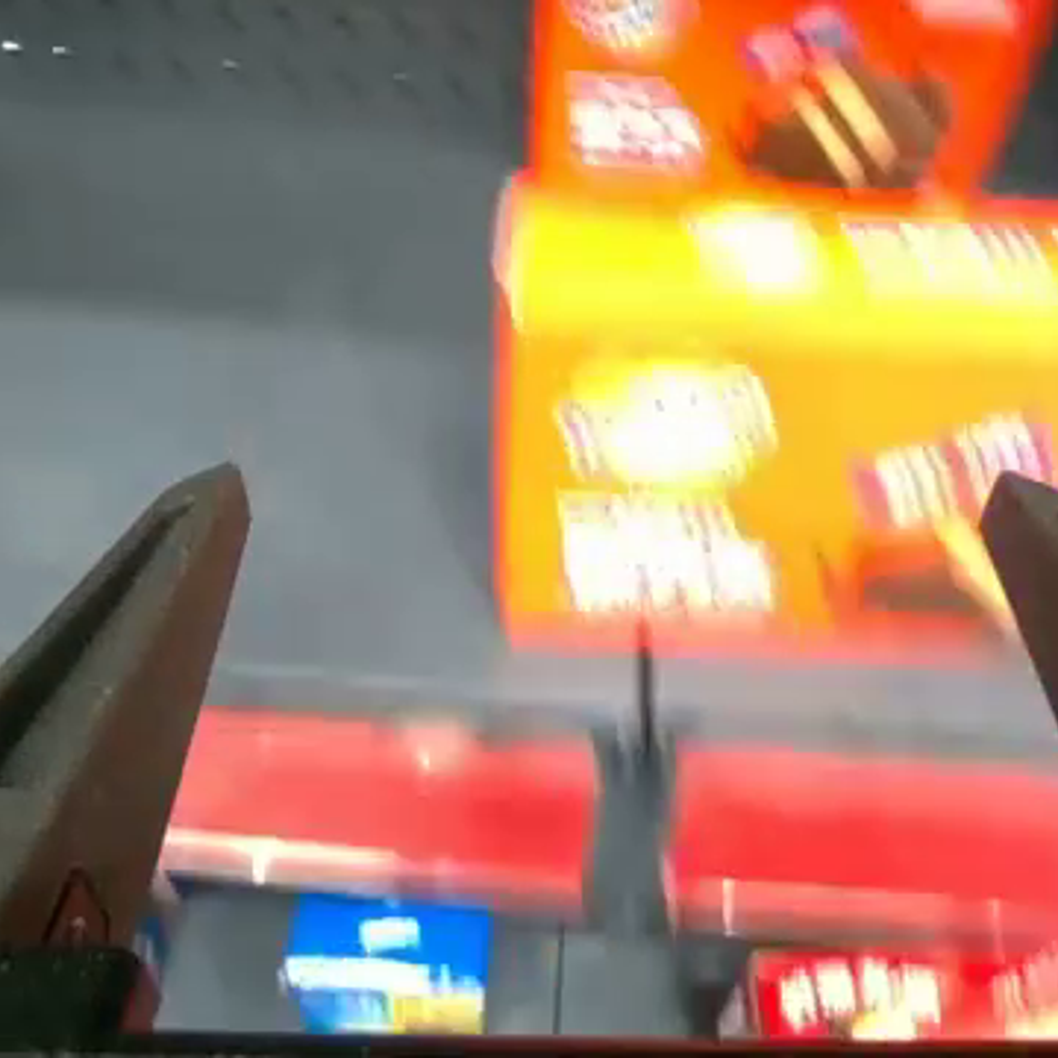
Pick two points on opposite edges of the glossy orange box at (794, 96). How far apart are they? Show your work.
Real size ≈ 18.3 cm
Opposite edges: (536, 96), (1018, 96)
Apparent size = 1018 - 536 = 482 px
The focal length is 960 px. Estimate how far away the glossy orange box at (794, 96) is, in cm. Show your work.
Depth = focal length · real size / apparent size = 960 · 18.3 / 482 = 36.4 cm
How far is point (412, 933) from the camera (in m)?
0.464
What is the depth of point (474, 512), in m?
0.268
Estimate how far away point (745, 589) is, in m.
0.232
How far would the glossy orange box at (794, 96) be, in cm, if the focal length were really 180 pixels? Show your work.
Depth = focal length · real size / apparent size = 180 · 18.3 / 482 = 6.8 cm
